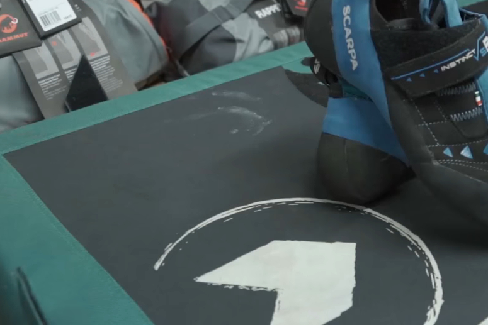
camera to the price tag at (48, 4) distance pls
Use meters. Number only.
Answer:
1.306
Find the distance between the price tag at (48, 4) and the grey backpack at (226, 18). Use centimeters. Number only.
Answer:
31.1
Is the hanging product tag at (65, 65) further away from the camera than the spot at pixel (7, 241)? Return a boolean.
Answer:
true
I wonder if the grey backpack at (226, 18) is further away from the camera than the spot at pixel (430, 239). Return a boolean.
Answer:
true
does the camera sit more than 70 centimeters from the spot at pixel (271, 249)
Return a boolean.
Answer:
true
